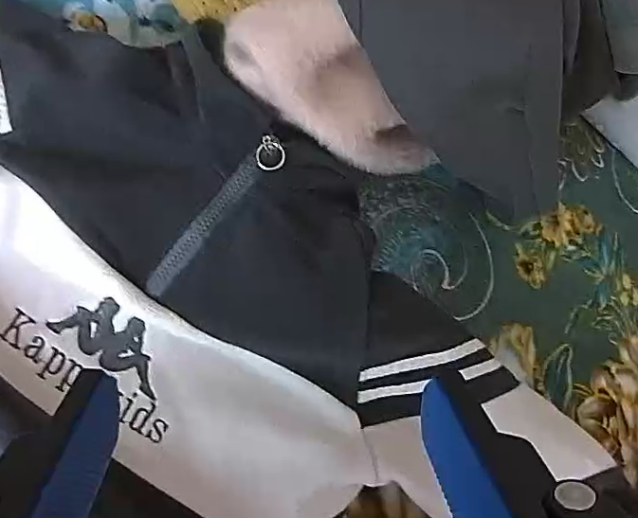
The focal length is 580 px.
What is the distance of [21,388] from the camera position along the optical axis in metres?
0.35

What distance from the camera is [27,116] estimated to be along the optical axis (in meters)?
0.36

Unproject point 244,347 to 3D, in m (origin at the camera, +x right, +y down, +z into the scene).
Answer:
(-0.050, 0.060, 0.389)

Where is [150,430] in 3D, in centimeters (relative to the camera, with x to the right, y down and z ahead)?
(-11.2, 11.9, 37.6)

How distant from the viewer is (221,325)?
15.21 inches

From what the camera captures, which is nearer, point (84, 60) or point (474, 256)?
point (84, 60)

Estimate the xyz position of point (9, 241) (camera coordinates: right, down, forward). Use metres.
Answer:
(-0.206, -0.009, 0.353)

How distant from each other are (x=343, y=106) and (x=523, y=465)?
308 millimetres

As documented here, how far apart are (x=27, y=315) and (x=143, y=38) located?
0.23m

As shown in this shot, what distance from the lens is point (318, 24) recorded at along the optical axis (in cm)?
34.8

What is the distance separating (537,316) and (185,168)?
0.36 meters

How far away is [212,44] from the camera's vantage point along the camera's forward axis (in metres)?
0.37

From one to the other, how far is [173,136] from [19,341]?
17.7 cm

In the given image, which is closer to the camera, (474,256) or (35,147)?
(35,147)

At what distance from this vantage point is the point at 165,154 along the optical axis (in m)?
0.39

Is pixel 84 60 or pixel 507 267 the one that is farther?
pixel 507 267

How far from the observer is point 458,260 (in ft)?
1.71

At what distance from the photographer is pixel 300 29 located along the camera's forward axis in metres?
0.35

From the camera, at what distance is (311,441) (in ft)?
1.32

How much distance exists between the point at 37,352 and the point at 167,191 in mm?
142

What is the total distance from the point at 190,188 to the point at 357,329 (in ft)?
0.49
